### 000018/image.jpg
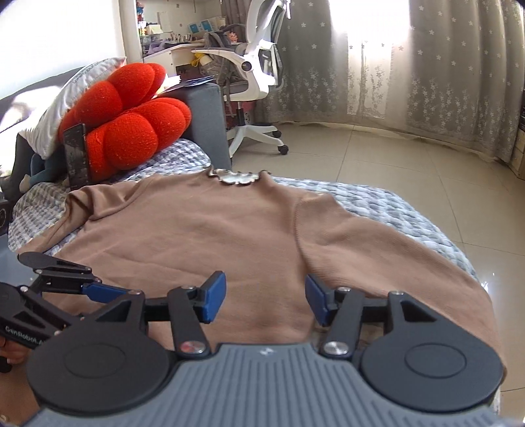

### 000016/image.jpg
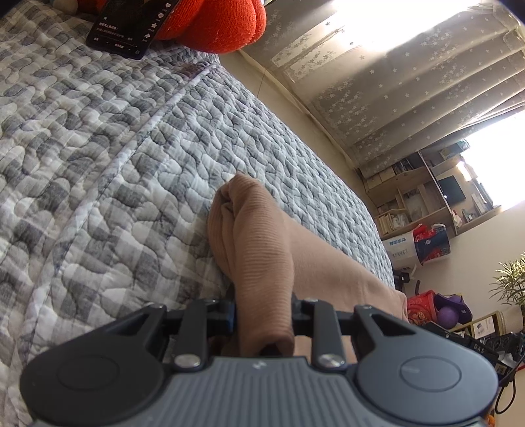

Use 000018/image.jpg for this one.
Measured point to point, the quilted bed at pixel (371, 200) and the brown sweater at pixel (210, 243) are 22.2 cm apart.
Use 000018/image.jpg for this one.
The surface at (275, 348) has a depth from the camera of 5.6 cm.
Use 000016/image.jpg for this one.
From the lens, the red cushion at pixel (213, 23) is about 22.3 cm away.
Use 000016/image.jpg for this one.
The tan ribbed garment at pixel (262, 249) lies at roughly 12.5 cm from the camera.
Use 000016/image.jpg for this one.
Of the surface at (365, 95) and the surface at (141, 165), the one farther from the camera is the surface at (365, 95).
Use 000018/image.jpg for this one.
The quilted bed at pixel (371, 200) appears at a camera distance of 31.9 cm.
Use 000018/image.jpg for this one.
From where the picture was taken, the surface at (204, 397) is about 3.9 cm away.
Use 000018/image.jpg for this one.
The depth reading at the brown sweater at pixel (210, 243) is 26.4 cm.
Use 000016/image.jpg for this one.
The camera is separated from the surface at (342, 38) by 133.3 cm.
